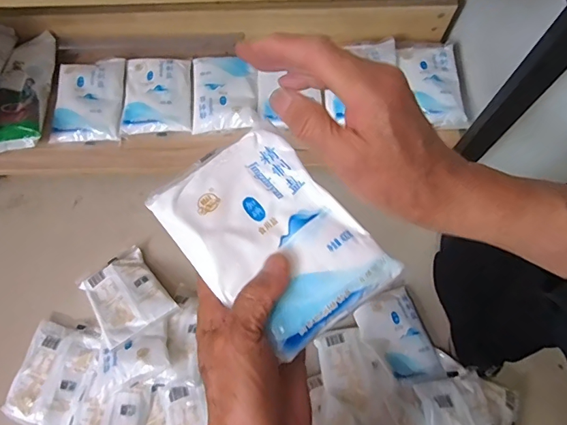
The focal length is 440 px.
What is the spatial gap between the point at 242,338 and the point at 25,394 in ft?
1.956

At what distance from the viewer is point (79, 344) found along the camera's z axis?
708 mm

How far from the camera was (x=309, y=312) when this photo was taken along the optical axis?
28.1 cm

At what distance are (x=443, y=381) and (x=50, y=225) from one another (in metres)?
0.729

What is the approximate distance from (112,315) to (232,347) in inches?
20.27

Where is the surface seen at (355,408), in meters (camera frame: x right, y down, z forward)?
(0.102, 0.279, 0.641)

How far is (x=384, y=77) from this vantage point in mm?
229

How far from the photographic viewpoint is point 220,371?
25.1 cm

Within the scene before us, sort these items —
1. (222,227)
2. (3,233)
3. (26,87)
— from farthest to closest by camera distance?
(3,233) > (26,87) > (222,227)

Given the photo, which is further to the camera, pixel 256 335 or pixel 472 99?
pixel 472 99

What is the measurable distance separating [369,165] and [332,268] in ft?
0.260

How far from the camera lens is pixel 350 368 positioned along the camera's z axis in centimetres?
67.8

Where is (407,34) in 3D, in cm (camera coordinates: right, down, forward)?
(22.5, -32.4, 79.1)

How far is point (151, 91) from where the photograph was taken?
72.5 centimetres

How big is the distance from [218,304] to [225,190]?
7.9cm

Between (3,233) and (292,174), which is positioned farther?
(3,233)

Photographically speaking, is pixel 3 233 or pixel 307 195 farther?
pixel 3 233

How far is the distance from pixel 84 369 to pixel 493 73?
78.7 centimetres

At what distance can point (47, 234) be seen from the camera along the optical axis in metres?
0.813

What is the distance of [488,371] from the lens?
689 millimetres

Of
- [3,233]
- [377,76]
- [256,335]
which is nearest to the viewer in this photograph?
[377,76]

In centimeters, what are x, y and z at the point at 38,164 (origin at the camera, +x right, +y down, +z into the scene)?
(-40.1, -7.9, 70.2)

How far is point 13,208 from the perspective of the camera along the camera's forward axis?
80.5 centimetres
